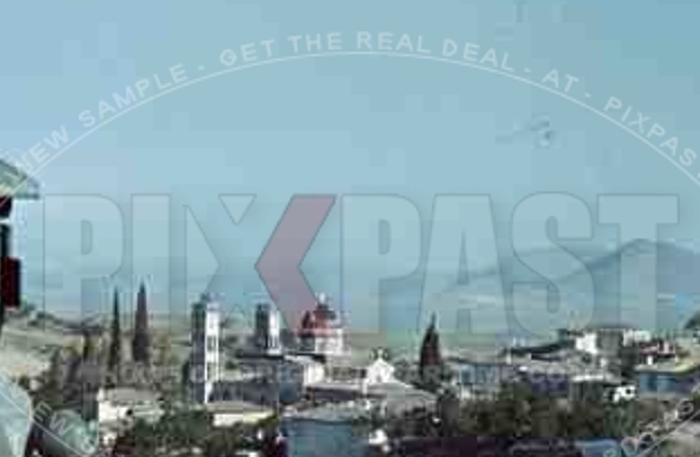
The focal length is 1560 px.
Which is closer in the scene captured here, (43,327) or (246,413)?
(43,327)

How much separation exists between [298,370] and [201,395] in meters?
1.08

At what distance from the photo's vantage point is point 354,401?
16792 mm

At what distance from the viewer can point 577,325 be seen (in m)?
16.8

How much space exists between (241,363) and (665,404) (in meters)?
4.79

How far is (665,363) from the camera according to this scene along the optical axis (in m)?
17.5

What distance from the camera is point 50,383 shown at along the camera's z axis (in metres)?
14.0

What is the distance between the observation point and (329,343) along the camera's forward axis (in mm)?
15868

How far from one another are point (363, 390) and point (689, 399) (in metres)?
3.92

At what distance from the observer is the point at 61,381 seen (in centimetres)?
1440

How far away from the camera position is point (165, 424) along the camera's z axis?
49.9 ft

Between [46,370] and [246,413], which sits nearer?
[46,370]

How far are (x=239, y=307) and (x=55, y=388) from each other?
73.3 inches

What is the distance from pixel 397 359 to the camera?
689 inches

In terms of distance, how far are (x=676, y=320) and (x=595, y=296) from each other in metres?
2.27

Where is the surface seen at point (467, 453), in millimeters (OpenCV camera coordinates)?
(1359, 2611, 18046)

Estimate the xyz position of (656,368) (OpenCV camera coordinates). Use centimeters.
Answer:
(340, 155, 1734)

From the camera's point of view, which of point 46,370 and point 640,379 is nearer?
point 46,370

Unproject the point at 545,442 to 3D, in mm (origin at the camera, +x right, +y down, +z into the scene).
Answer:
(2218, 2421, 17622)

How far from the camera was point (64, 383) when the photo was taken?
14.5m

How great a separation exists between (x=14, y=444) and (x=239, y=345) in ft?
32.7
